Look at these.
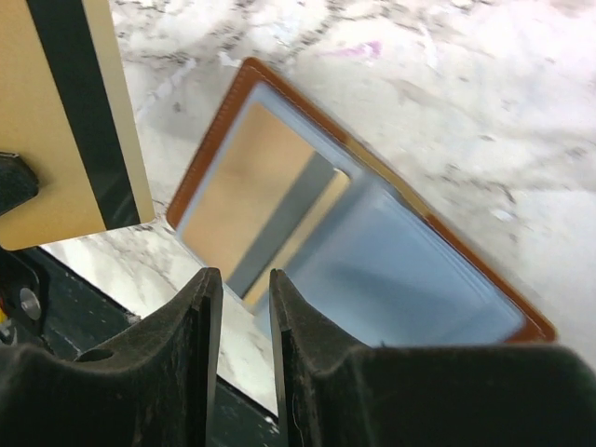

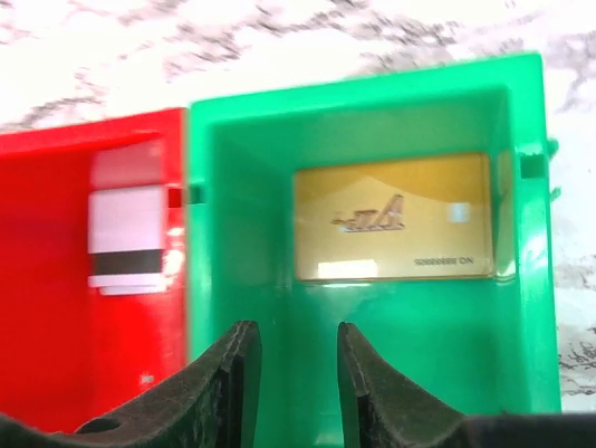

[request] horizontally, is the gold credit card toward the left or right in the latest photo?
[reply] right
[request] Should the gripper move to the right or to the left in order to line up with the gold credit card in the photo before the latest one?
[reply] left
